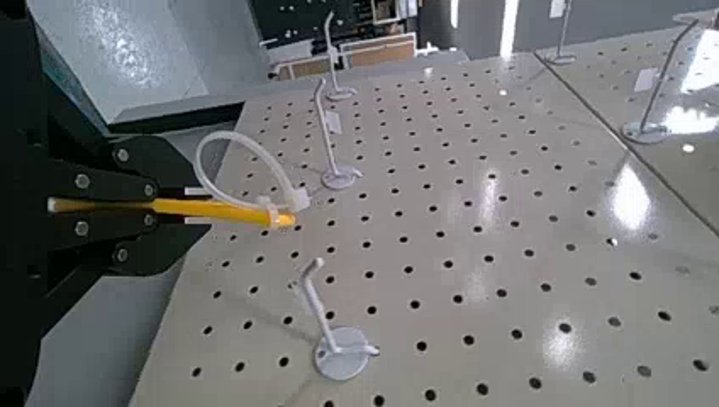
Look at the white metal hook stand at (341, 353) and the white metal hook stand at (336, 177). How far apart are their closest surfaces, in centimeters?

14.4cm

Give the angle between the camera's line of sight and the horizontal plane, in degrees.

43 deg

